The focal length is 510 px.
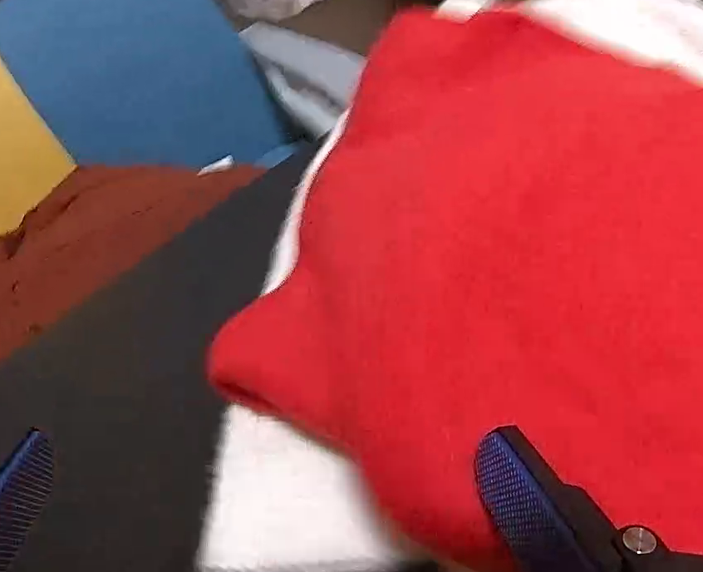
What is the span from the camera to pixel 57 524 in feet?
0.809

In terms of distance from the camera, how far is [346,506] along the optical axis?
0.627 ft

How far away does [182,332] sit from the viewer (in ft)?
1.063

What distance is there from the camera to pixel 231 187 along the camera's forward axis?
51.0 cm

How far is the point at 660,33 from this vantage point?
0.832 ft

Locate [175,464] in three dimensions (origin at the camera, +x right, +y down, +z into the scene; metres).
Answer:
(-0.090, 0.095, 0.247)

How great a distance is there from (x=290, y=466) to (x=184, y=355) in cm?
12.6

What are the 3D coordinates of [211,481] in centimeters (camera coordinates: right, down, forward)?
(-6.6, 9.6, 23.0)

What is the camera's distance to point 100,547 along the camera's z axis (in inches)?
8.86

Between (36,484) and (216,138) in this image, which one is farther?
(216,138)

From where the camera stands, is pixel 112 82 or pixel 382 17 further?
pixel 382 17

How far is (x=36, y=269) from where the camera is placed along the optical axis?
0.518m

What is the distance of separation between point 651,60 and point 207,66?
2.502 ft

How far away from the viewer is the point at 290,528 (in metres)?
0.192

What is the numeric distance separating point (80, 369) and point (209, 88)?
642 mm

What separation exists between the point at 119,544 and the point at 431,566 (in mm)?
164

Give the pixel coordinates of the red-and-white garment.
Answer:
(598, 236)

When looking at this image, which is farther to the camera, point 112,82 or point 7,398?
point 112,82
